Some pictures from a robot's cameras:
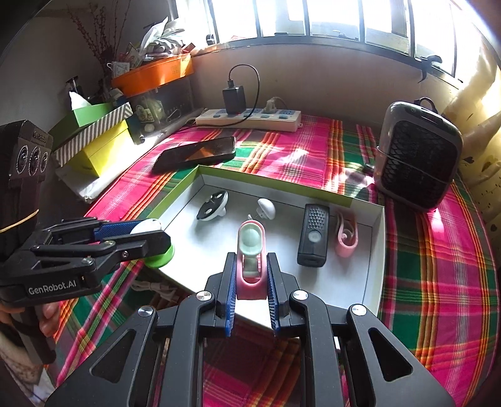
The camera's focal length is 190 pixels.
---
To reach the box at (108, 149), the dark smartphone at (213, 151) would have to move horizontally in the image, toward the left.
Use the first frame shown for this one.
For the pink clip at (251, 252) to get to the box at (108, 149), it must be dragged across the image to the left.
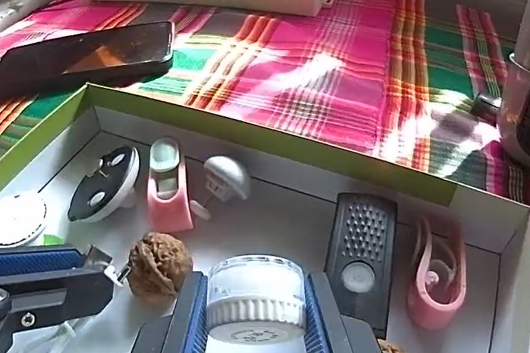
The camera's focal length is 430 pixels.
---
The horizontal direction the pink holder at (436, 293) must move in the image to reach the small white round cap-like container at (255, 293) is left.
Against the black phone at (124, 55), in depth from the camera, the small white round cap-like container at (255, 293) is closer.
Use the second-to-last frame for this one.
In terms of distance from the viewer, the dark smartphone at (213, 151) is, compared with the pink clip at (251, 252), farther.
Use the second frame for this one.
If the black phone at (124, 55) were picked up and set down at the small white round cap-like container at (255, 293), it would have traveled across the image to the right.
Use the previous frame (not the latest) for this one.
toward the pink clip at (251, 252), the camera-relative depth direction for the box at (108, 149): closer
